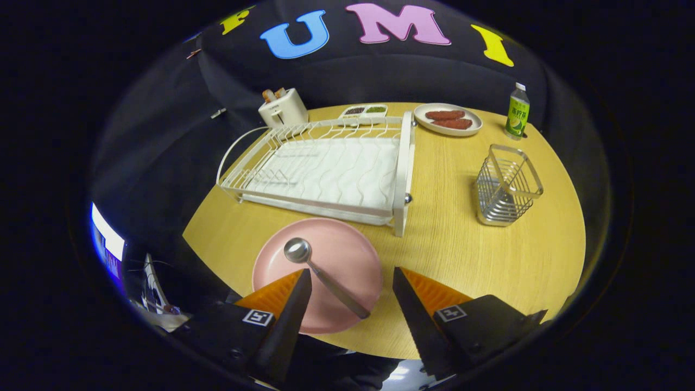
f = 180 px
Estimate, in the real 3D scene, the distance from the spoon near (320, 274) to the wooden bench near (461, 260). Answer: approx. 7.8 inches
Tell me the distance between the small divided tray near (364, 111) and the white dish rack near (326, 168). Answer: approx. 12.0 inches
Estimate, in the real 3D scene, the distance from the pink plate near (347, 255) to the white toaster near (283, 108). Answer: approx. 18.9 inches
Is the spoon near (320, 274) nearer to the camera than the small divided tray near (364, 111), or the other way round? Answer: the spoon
Check whether the distance from the camera to the point at (418, 285) is below 10 inches. Write 1 for yes and 0 for no. Answer: 1
Ranking the white dish rack near (326, 168) and the white toaster near (283, 108) by distance from the camera, which comes out farther? Answer: the white toaster
Given 5.7 inches, is the pink plate near (347, 255) nearer the camera than that? Write 1 for yes and 0 for no. Answer: 0
Give me the range from the camera to the point at (215, 144). Answer: approx. 27.3 inches
